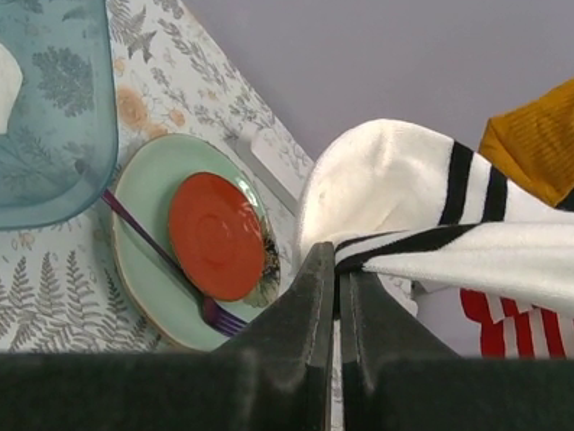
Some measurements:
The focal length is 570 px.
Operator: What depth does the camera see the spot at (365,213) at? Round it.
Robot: roughly 16 centimetres
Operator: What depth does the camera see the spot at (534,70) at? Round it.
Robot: roughly 62 centimetres
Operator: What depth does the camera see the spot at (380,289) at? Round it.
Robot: roughly 11 centimetres
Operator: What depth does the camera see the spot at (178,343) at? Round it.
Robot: roughly 46 centimetres
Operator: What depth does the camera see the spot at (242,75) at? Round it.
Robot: roughly 68 centimetres
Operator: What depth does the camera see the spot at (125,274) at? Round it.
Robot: roughly 43 centimetres
